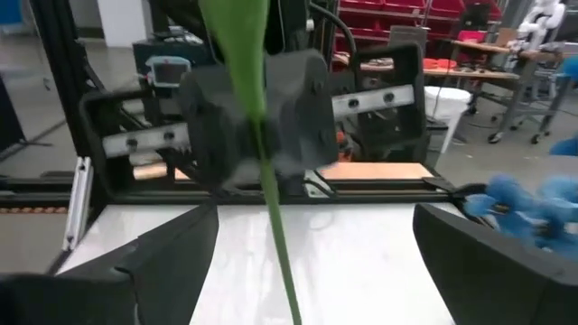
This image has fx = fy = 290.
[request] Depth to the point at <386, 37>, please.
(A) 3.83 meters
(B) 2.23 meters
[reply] (A) 3.83 meters
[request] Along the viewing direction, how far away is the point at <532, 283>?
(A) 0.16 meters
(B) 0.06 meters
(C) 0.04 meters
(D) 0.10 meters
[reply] (B) 0.06 meters
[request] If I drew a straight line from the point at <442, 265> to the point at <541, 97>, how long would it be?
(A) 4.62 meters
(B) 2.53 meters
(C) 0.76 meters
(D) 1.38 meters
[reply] (A) 4.62 meters
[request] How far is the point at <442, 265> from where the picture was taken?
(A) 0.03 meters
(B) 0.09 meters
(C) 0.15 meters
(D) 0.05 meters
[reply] (B) 0.09 meters
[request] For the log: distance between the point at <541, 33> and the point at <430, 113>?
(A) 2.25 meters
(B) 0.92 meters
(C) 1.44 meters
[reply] (C) 1.44 meters
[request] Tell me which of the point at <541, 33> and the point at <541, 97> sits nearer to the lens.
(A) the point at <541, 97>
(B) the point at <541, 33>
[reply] (B) the point at <541, 33>
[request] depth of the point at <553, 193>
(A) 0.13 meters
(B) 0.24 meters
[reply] (A) 0.13 meters
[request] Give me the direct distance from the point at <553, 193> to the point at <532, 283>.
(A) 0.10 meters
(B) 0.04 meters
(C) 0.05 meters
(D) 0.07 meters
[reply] (A) 0.10 meters
